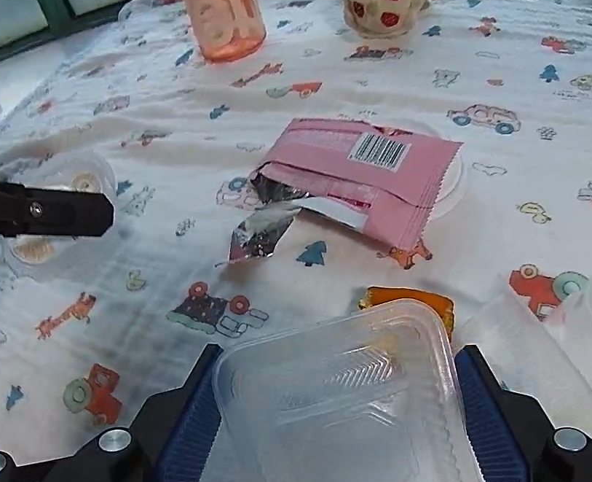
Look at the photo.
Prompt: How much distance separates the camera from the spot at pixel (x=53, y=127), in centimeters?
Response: 46.1 centimeters

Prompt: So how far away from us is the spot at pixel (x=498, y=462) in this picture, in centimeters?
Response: 7.7 centimeters

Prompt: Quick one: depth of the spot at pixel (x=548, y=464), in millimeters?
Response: 65 millimeters

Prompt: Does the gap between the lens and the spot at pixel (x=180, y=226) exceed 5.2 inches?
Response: Yes

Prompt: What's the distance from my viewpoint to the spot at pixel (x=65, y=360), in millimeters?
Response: 244 millimeters

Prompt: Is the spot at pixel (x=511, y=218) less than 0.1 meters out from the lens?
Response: No

